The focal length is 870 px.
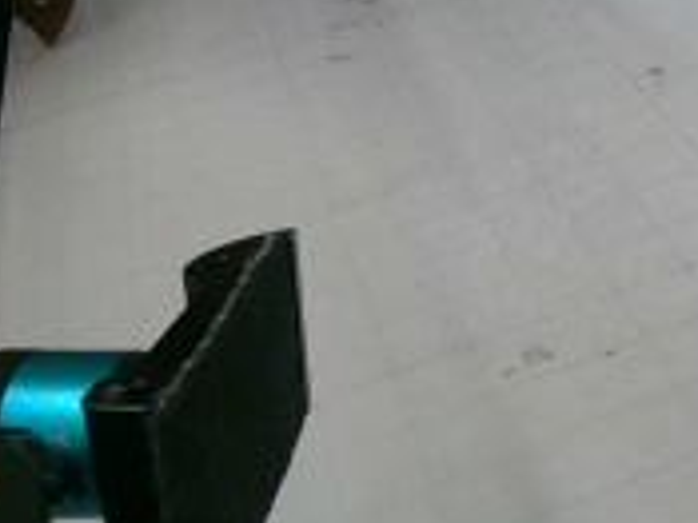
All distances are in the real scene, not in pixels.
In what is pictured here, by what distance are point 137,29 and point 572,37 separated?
0.697 feet

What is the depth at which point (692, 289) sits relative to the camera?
0.246 m

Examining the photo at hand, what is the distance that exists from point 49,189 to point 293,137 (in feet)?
0.313

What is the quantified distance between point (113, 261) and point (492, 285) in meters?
0.134

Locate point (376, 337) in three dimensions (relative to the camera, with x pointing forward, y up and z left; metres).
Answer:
(0.263, -0.023, -0.009)

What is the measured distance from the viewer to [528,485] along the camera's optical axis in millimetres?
216

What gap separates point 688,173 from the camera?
28.1 centimetres

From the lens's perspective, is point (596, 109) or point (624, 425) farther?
point (596, 109)

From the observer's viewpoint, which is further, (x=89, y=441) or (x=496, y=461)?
(x=496, y=461)

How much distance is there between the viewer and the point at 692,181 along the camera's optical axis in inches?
10.92

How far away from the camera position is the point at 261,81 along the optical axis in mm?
381

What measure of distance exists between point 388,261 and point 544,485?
3.81 inches

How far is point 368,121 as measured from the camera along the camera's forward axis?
0.343 m

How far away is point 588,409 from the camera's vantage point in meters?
0.227

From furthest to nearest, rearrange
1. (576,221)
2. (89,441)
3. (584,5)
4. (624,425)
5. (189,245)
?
(584,5)
(189,245)
(576,221)
(624,425)
(89,441)

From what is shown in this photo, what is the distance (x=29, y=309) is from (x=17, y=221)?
52 millimetres

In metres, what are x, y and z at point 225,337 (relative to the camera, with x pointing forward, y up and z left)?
(0.088, -0.007, 0.012)

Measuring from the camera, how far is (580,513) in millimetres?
206

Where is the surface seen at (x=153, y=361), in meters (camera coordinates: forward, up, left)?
(0.081, -0.009, 0.017)

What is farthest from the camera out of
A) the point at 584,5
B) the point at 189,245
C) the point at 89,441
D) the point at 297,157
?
the point at 584,5

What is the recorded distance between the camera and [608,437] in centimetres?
21.9

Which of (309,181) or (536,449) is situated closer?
(536,449)

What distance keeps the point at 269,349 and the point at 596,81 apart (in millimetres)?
263
